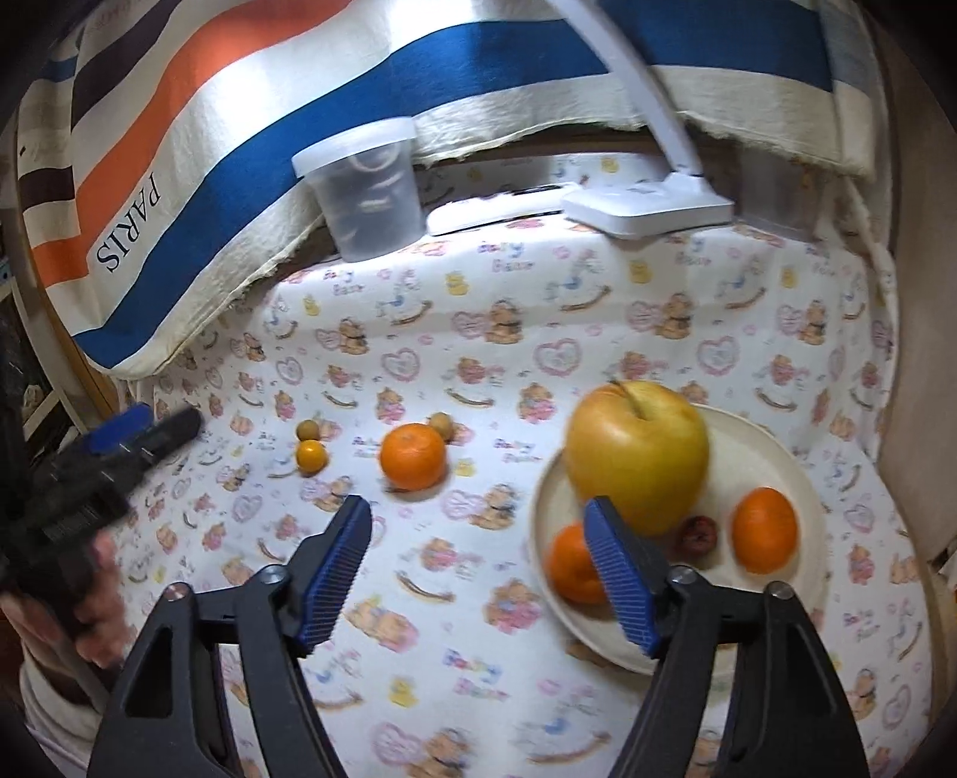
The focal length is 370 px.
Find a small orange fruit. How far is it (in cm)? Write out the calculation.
Pixel: (413, 449)
Endpoints: (379, 461), (445, 452)
Apparent size = sqrt((445 - 379)^2 + (461 - 452)^2) = 67 px
Actual size ≈ 4.9 cm
Depth = focal length * actual size / apparent size = 370 * 4.9 / 67 = 27.1 cm
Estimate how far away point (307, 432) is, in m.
0.324
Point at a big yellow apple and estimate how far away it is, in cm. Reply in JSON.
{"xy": [636, 441], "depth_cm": 16.9}
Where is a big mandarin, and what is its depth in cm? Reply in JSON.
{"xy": [569, 565], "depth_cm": 16.2}
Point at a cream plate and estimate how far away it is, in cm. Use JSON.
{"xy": [749, 460], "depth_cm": 21.2}
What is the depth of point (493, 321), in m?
0.274
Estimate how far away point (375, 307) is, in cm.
28.0
